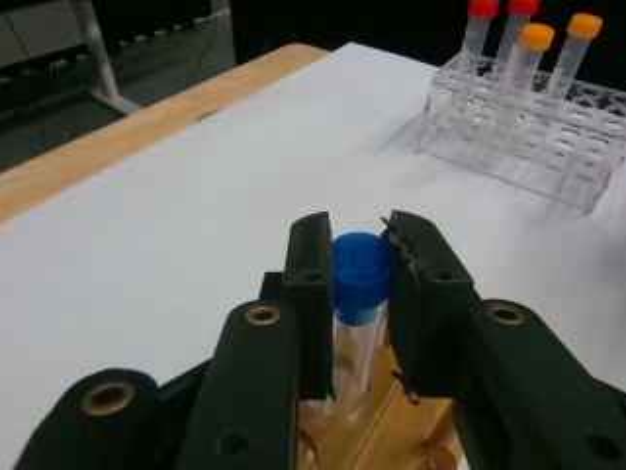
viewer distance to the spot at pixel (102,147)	42.3 centimetres
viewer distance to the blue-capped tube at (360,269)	9.0 centimetres
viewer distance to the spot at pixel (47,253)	29.2 centimetres
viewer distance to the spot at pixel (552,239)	31.4 centimetres
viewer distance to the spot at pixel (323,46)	134.9 centimetres
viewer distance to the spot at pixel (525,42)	29.8 centimetres
